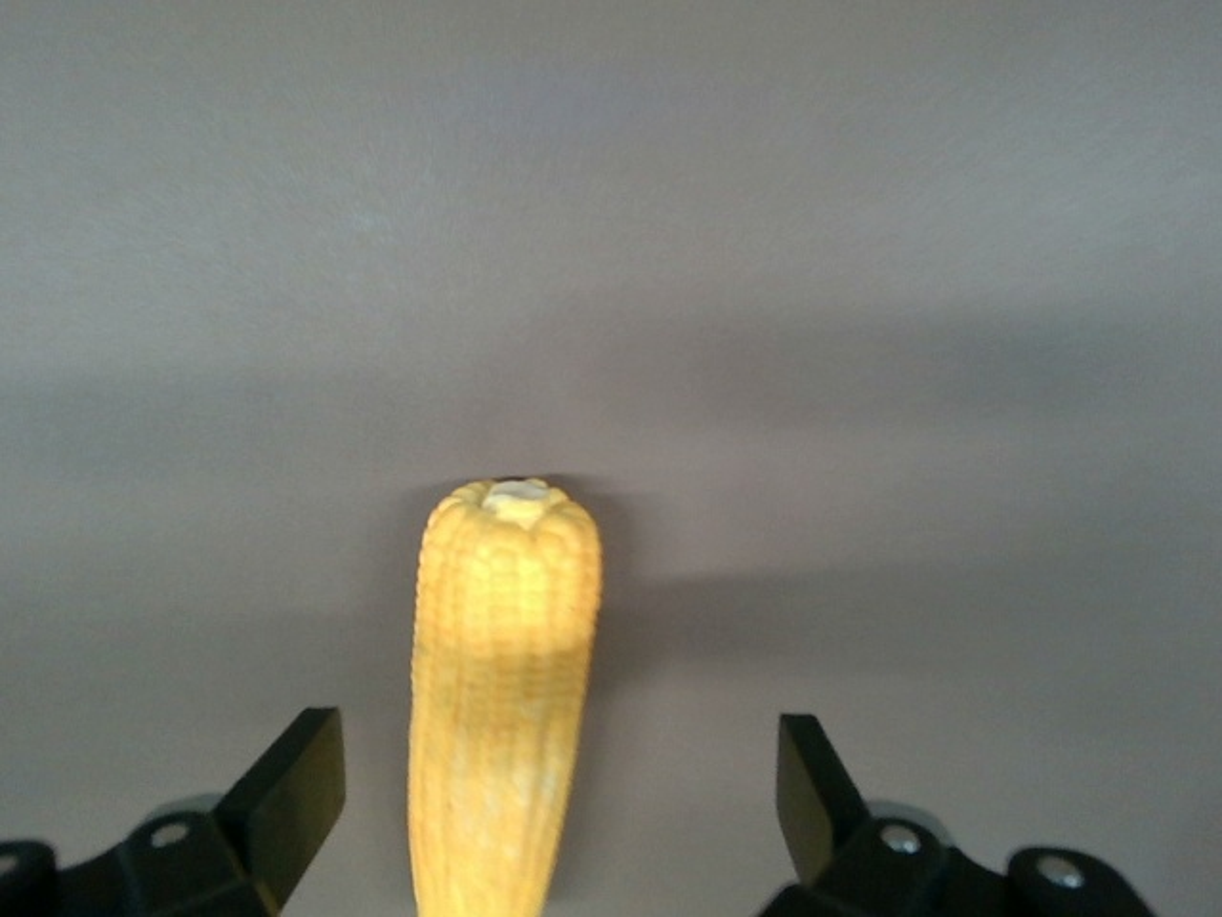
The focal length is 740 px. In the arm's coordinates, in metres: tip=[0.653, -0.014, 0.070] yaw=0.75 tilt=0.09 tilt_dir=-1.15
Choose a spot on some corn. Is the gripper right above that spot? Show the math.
Corn: pixel (501, 688)
Where the gripper would land: (578, 658)
Gap right in the picture ~ -0.020 m
Gap up in the picture ~ -0.005 m
Picture right, in the arm's axes = (cos(yaw), sin(yaw)) = (cos(0.75), sin(0.75)) = (0.732, 0.682)
Picture up, in the arm's axes = (-sin(yaw), cos(yaw)) = (-0.682, 0.732)
Move = gap right * picture right + gap up * picture up = -0.020 * (0.732, 0.682) + (-0.005) * (-0.682, 0.732) = (-0.011, -0.017) m
Target = tip + move = (0.653, -0.014) + (-0.011, -0.017) = (0.642, -0.031) m
Distance to move = sqrt((-0.011)**2 + (-0.017)**2) = 0.02025 m
Lined up (within 0.02 m)? 0.02025 >= 0.02, so no
